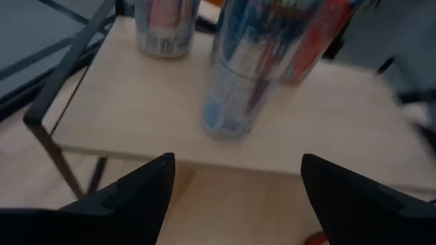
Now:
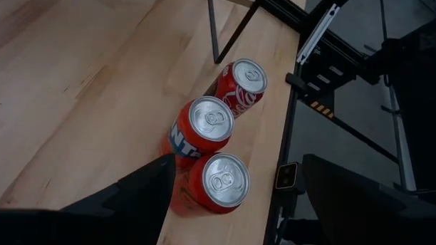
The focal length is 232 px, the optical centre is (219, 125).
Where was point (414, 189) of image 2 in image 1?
out of view
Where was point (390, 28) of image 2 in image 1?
out of view
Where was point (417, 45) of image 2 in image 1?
out of view
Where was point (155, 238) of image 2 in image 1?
on the gripper
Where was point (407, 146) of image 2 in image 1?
out of view
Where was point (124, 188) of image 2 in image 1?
on the gripper
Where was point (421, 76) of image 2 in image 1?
out of view
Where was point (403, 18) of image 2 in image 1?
out of view
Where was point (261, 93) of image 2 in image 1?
out of view
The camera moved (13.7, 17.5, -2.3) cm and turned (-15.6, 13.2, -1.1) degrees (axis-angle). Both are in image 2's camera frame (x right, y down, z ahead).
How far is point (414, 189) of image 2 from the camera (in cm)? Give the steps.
Same point in image 1: out of view, so can't triangulate
Estimated depth ~ 203.8 cm
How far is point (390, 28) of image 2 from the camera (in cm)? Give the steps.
Same point in image 1: out of view, so can't triangulate
Estimated depth ~ 313.7 cm
